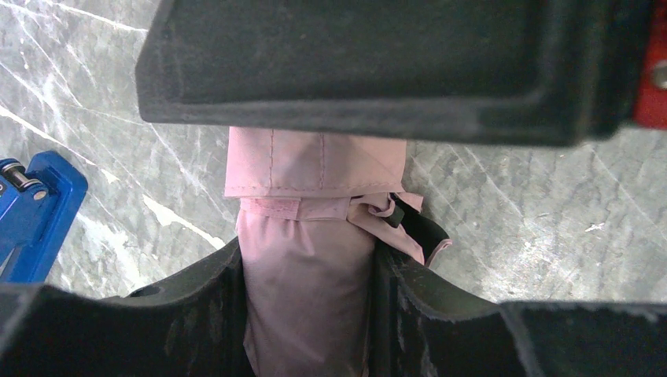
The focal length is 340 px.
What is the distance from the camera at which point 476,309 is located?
2.60 inches

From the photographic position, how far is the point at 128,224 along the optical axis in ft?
0.618

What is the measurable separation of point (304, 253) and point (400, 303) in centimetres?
3.0

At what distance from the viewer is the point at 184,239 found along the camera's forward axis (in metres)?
0.181

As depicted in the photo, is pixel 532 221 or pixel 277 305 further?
pixel 532 221

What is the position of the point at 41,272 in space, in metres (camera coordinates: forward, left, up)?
(0.207, 0.180, -0.050)

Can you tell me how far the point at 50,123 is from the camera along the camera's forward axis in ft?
0.619

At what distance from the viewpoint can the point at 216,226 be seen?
0.571 feet

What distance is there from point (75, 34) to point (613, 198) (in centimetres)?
25.8

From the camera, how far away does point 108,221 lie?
0.192 metres

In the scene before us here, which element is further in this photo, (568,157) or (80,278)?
(80,278)

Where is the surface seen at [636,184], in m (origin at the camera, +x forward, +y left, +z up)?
(0.125, -0.114, 0.002)

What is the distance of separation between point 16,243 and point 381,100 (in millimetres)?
232

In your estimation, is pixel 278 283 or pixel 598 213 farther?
pixel 598 213

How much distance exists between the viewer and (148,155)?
0.176 meters

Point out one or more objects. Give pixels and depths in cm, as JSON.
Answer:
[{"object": "broad black block", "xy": [354, 71], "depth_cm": 4.0}, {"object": "grey-green marbled table", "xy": [535, 220], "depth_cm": 13.6}, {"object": "umbrella", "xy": [315, 188], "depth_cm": 9.1}]

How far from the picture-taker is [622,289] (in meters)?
0.133

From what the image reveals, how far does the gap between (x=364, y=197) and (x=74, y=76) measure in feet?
0.591
